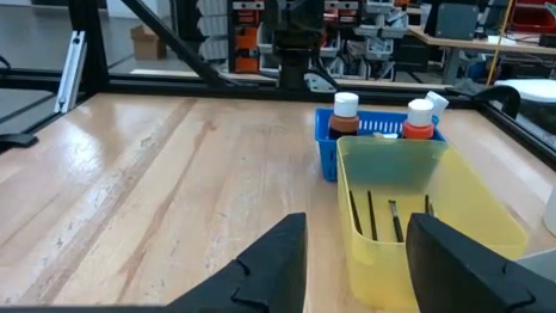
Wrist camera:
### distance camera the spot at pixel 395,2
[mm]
2112mm

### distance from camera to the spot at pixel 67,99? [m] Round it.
0.66m

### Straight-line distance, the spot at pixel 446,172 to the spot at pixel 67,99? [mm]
592mm

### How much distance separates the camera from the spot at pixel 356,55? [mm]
2295mm

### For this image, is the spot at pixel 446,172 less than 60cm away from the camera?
yes

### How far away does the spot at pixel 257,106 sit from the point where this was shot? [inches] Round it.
28in

